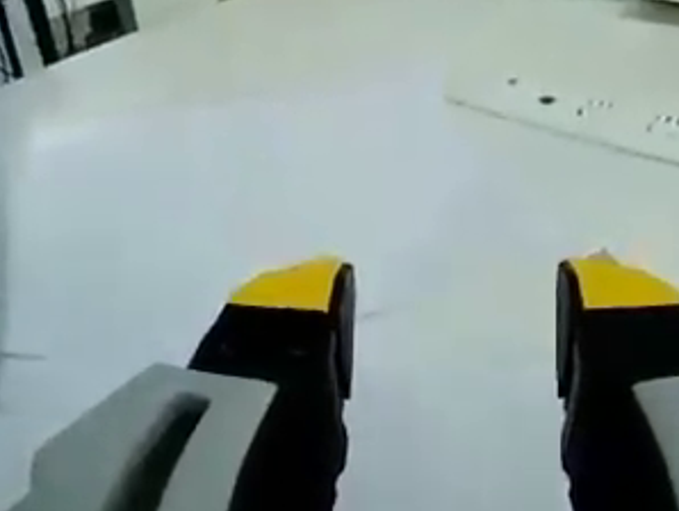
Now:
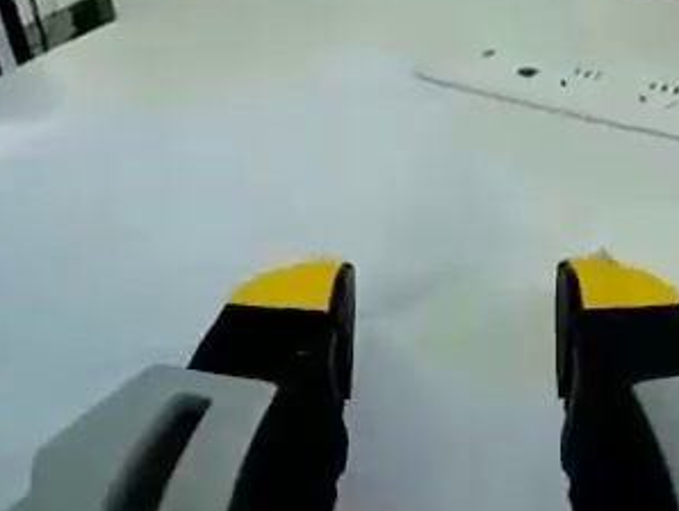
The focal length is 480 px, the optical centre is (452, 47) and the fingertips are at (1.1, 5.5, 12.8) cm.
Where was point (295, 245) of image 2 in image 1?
[307, 244]
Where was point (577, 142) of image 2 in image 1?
[580, 163]
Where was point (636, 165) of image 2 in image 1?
[638, 185]
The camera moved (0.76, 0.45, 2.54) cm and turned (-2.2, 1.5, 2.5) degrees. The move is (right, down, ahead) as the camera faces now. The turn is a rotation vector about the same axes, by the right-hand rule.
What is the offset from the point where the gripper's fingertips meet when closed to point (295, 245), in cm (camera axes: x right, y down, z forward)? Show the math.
Match in image 1: (307, 244)
Lens distortion: too large to triangulate
Depth ~ 15.3 cm
Right of the camera ~ -5.6 cm
Down from the camera ~ 7.0 cm
Offset = (right, down, depth) - fingertips = (-5.6, 7.0, 15.3) - (1.1, 5.5, 12.8) = (-6.7, 1.5, 2.5) cm
Between the fingers? no
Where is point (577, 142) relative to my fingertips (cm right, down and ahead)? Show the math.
Match in image 1: (580, 163)
Lens distortion: small
Corrected for the turn = (580, 163) rotated by (2.2, -1.5, -2.5) degrees = (570, 138)
Shift in x = 570 - 577 = -7 px, too small to triangulate
Depth ~ 19.4 cm
Right of the camera ~ 5.2 cm
Down from the camera ~ 4.0 cm
Offset = (right, down, depth) - fingertips = (5.2, 4.0, 19.4) - (1.1, 5.5, 12.8) = (4.1, -1.5, 6.6) cm
Between the fingers? no
